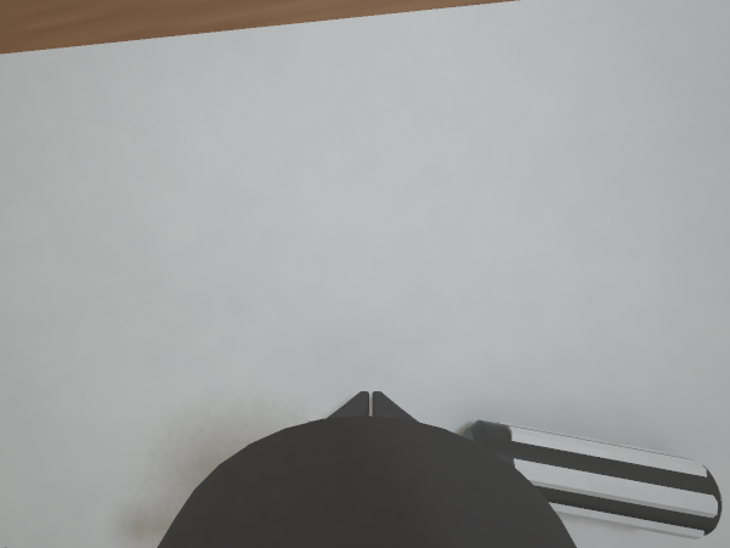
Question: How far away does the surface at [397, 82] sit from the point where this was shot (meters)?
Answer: 0.120 m

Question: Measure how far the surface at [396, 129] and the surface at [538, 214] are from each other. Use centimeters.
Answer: 4.7 cm

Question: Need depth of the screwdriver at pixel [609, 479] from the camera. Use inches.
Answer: 4.9 in

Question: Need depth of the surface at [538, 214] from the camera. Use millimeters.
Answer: 127 mm

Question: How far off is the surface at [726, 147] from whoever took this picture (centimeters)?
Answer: 12.3 cm

